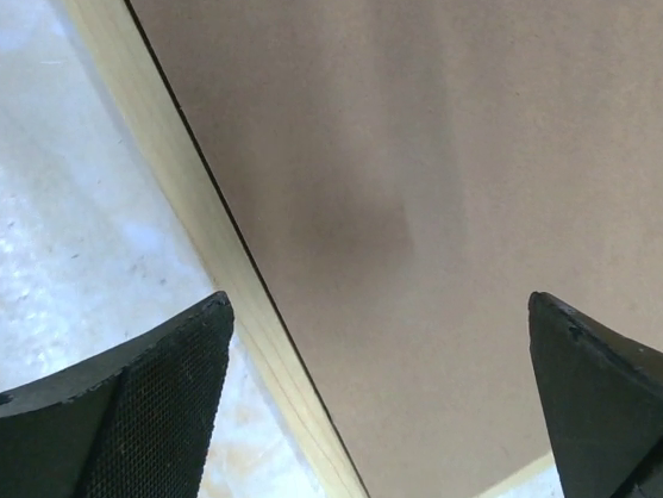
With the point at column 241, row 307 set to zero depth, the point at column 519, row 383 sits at four centimetres.
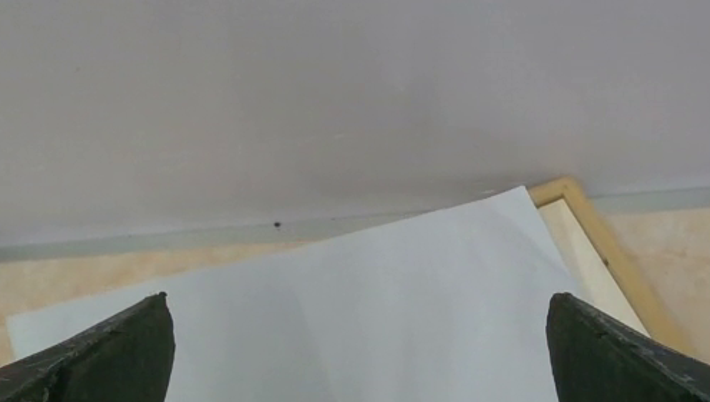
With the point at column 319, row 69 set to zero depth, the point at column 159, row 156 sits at eight centimetres.
